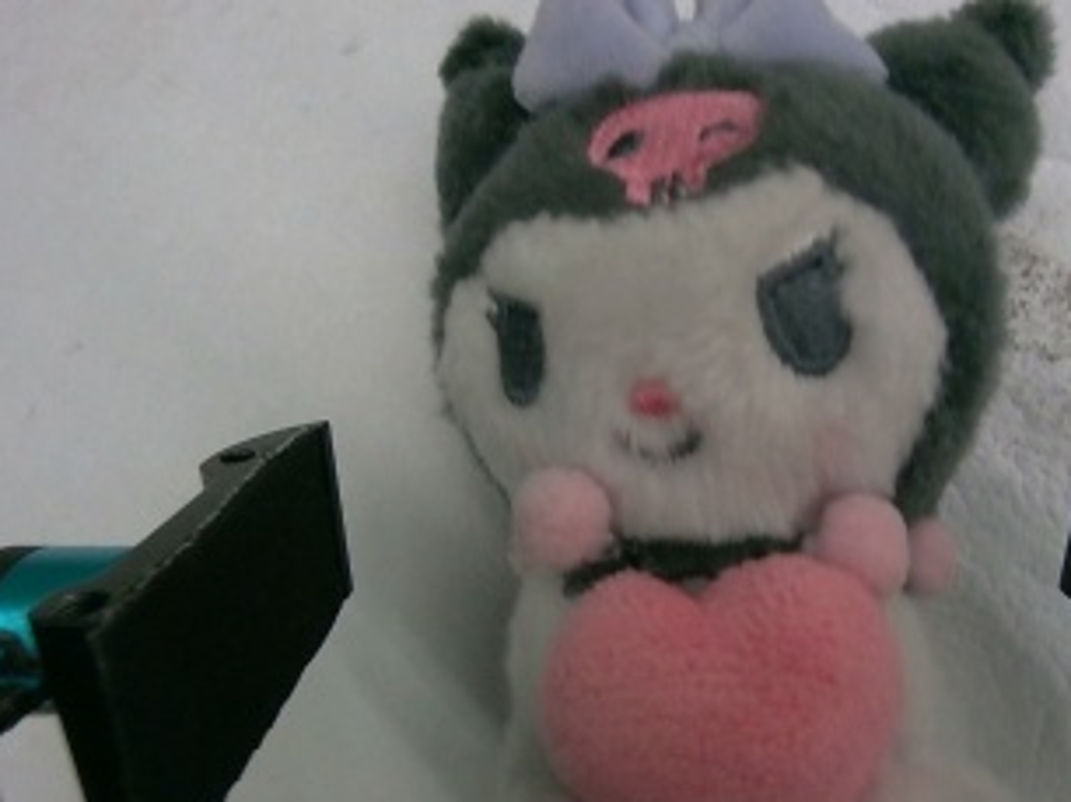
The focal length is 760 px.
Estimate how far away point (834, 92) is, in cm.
7.5
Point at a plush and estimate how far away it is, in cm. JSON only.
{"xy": [733, 176], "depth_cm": 7.1}
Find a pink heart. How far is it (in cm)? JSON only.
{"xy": [722, 691], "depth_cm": 6.3}
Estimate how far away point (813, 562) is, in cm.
6.5
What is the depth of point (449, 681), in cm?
11.5
